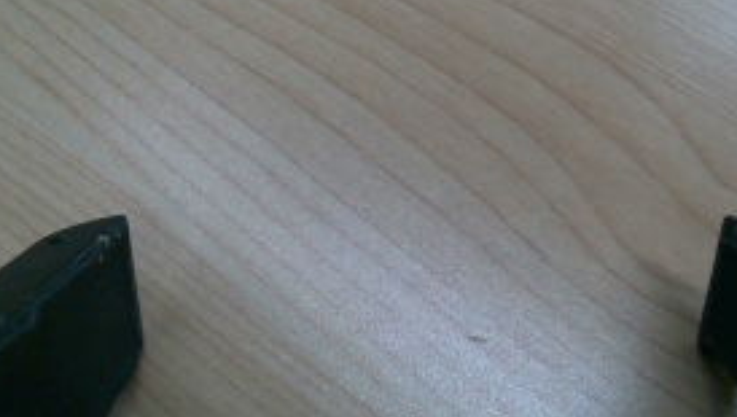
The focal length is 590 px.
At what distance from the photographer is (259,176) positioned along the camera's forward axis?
112 mm

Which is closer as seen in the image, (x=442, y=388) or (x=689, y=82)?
(x=442, y=388)

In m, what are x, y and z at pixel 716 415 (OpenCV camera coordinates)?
(0.055, 0.033, 0.092)

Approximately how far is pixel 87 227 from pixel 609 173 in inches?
3.57

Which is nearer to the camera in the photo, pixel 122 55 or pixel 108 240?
pixel 108 240

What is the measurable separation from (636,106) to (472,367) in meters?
0.064

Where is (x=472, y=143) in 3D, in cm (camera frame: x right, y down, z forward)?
(2.0, -1.3, 11.5)

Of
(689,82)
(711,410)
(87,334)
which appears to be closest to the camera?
(87,334)

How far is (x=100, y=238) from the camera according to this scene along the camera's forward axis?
0.075 m

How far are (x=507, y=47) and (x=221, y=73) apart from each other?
6.1 cm

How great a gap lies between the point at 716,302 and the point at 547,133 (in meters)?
0.046

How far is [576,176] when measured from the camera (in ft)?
0.365

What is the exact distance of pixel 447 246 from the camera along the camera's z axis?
4.14 inches

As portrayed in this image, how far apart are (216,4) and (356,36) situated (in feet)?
0.109

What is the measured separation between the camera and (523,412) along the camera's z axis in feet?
0.304

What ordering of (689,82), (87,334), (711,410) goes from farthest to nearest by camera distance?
(689,82) > (711,410) > (87,334)

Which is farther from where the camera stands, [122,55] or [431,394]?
[122,55]

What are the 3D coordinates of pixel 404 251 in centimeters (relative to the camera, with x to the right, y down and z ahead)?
(0.7, 0.8, 10.5)

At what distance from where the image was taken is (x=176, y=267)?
10.4 cm

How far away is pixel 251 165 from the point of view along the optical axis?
0.113 m

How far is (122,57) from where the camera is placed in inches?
4.90

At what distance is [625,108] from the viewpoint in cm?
11.8

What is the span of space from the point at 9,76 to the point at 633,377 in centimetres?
13.4
